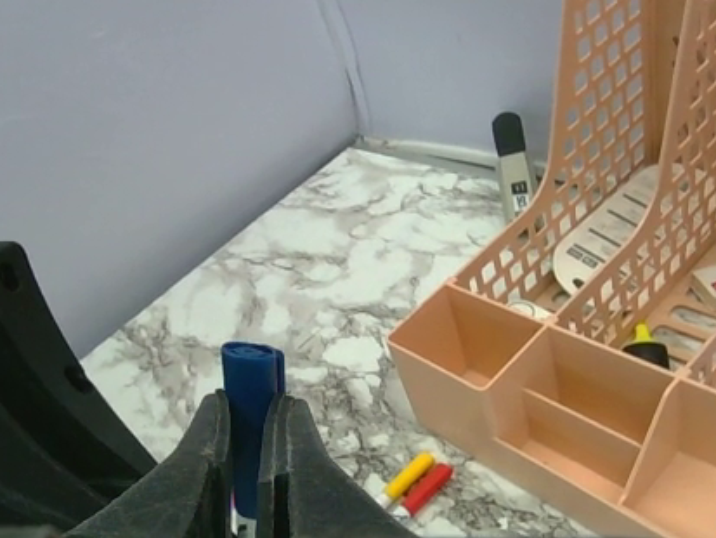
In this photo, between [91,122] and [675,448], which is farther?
[91,122]

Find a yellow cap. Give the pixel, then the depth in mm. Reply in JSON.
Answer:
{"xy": [411, 472], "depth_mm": 459}

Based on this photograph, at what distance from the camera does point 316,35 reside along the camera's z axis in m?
0.819

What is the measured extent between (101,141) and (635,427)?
1.792ft

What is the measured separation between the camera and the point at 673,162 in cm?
46.5

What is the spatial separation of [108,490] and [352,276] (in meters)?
0.502

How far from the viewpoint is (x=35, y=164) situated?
640mm

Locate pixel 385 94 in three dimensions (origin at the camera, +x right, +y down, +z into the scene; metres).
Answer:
(0.030, -0.205, 0.837)

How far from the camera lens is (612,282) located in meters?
0.462

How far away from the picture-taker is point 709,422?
1.214 ft

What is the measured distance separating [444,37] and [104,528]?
70.0 centimetres

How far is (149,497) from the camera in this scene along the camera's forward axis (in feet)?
0.281

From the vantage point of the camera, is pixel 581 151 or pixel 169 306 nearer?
pixel 581 151

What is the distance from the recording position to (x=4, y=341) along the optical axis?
162 millimetres

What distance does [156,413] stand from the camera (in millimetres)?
591

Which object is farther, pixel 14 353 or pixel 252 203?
pixel 252 203

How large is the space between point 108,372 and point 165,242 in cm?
16.9

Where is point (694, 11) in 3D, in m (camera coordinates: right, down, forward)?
(0.190, -0.145, 0.421)
